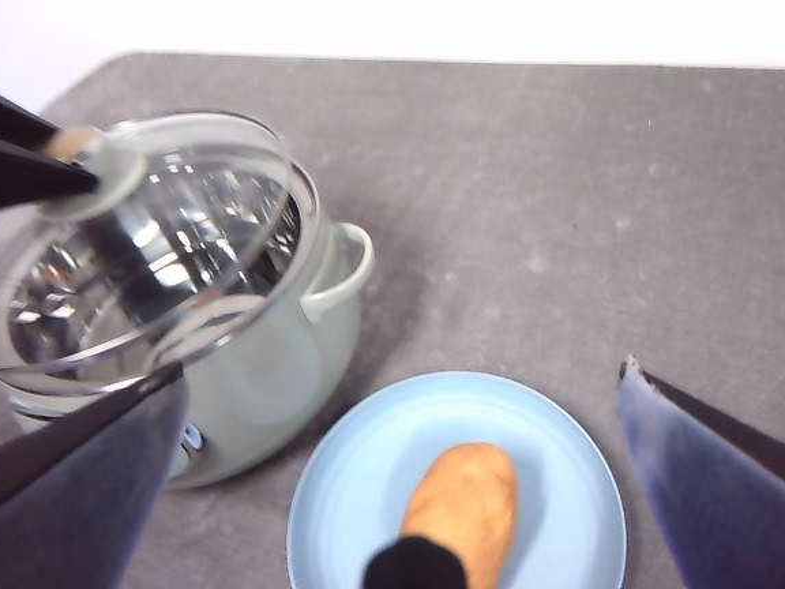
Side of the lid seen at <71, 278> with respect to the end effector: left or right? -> left
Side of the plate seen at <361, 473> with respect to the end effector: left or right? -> left
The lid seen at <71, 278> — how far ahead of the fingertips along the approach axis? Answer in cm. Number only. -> 31.2
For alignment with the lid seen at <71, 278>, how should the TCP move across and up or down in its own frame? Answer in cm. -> 24.9 left, 10.8 down
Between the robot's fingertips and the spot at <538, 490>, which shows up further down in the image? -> the spot at <538, 490>
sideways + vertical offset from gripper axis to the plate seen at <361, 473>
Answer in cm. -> 2.8 left, 21.2 down
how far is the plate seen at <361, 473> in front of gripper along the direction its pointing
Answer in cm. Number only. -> 21.9
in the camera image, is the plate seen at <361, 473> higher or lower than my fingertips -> lower
